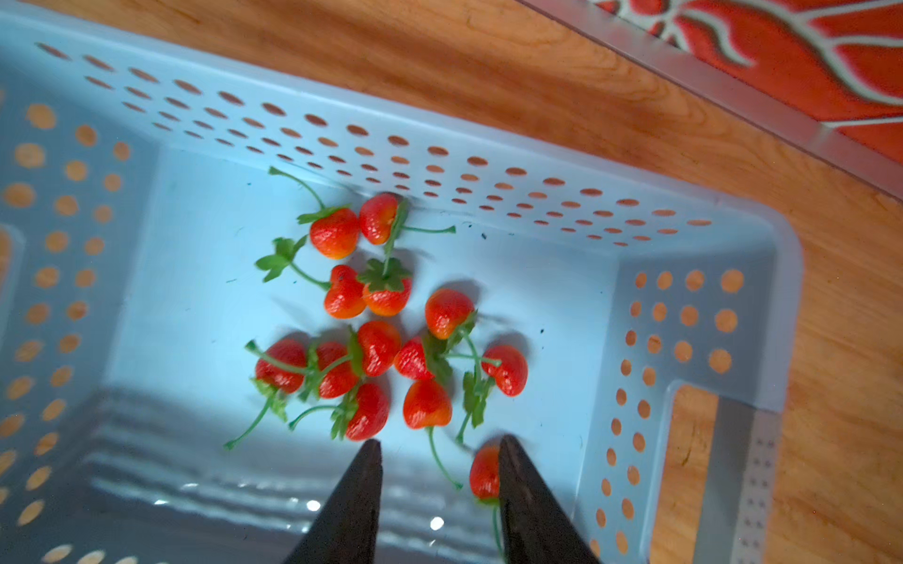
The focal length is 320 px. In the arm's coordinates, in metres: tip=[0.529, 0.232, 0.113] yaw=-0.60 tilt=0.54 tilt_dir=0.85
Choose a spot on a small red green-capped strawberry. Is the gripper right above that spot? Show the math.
Small red green-capped strawberry: at (428, 402)
Spot straight below the gripper: (435, 395)
Error right in the picture ≈ -0.004 m
Error up in the picture ≈ -0.003 m
Picture right, in the arm's axes = (cos(yaw), sin(yaw)) = (cos(-0.60), sin(-0.60)) = (0.825, -0.565)
Picture up, in the arm's axes = (-sin(yaw), cos(yaw)) = (0.565, 0.825)
Move = error right × picture right + error up × picture up = -0.004 × (0.825, -0.565) + (-0.003) × (0.565, 0.825) = (-0.005, 0.000) m
Goal = tip + move = (0.529, 0.232) + (-0.005, 0.000) = (0.524, 0.232) m
Distance to move = √((-0.005)² + 0.000²) = 0.005 m
Lined up (within 0.02 m)? 0.005 < 0.02, so yes
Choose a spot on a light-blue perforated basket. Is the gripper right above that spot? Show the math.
Light-blue perforated basket: at (635, 275)
Spot straight below the gripper: (435, 395)
Error right in the picture ≈ 0.109 m
Error up in the picture ≈ 0.059 m
Picture right, in the arm's axes = (cos(yaw), sin(yaw)) = (cos(-0.60), sin(-0.60)) = (0.825, -0.565)
Picture up, in the arm's axes = (-sin(yaw), cos(yaw)) = (0.565, 0.825)
Move = error right × picture right + error up × picture up = 0.109 × (0.825, -0.565) + 0.059 × (0.565, 0.825) = (0.123, -0.013) m
Goal = tip + move = (0.529, 0.232) + (0.123, -0.013) = (0.652, 0.219) m
Distance to move = √(0.123² + (-0.013)²) = 0.124 m
Lined up (within 0.02 m)? 0.124 ≥ 0.02, so no
